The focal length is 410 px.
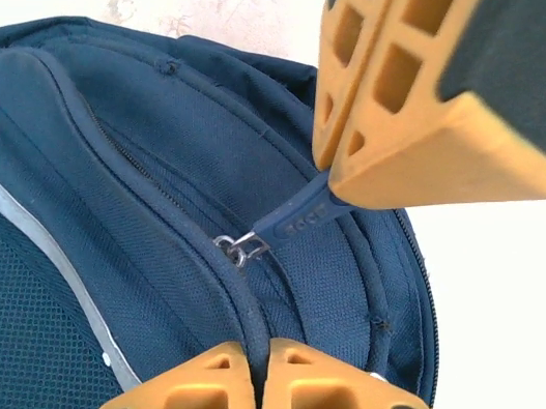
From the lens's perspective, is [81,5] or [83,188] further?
[81,5]

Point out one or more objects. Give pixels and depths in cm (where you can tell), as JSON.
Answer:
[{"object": "zipper slider", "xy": [235, 244]}, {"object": "bag", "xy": [133, 141], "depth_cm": 14.6}]

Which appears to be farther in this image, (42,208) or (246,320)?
(42,208)

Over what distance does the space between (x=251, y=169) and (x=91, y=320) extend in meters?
0.07

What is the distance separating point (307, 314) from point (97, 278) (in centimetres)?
6.2

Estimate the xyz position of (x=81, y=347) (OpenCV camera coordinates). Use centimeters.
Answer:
(-5.9, 4.4, 12.0)

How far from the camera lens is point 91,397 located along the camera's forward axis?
114mm

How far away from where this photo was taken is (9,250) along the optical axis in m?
0.14

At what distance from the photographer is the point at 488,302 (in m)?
0.21

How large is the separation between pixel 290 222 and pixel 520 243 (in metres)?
0.19

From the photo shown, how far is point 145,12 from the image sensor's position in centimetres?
30.0

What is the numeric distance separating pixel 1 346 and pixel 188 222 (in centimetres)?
7.9

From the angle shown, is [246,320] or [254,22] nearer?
[246,320]

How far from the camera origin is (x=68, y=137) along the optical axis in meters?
0.13

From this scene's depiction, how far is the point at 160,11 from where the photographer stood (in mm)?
301

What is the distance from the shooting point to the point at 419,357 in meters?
0.14

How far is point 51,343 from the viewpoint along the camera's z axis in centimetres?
12.2

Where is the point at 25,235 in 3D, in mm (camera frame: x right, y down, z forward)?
(-84, 11, 131)
